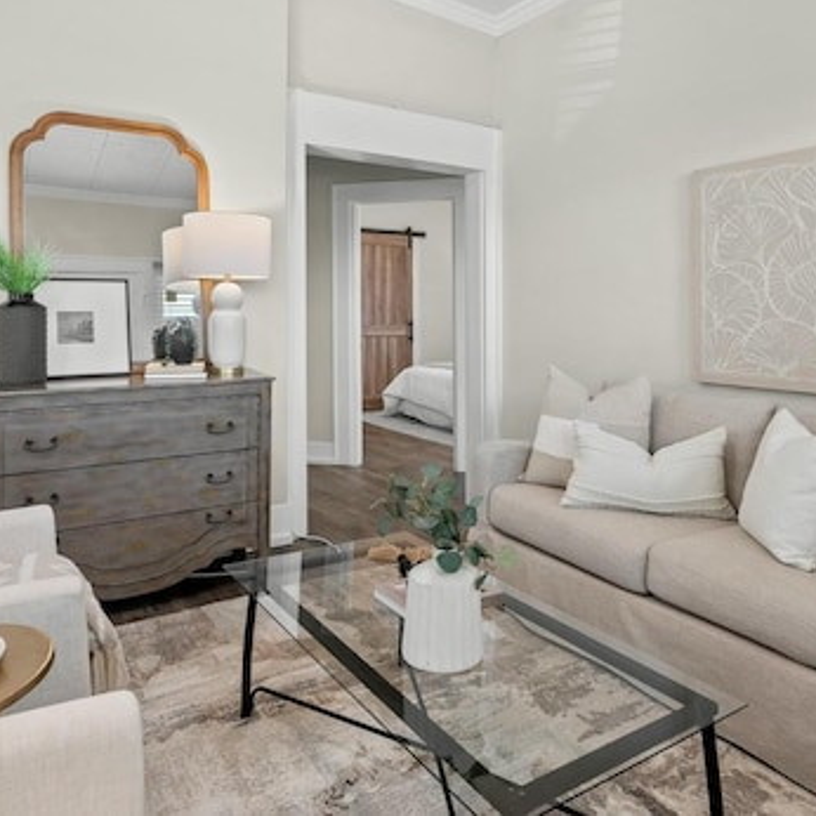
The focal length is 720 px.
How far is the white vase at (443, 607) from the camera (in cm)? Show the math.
Endpoints: (436, 555), (436, 674)
Actual size ~ 26.6 cm
Size in the image = 674 - 555 = 119 px
Distance = focal length * actual size / size in the image = 720 * 26.6 / 119 = 160.9 cm
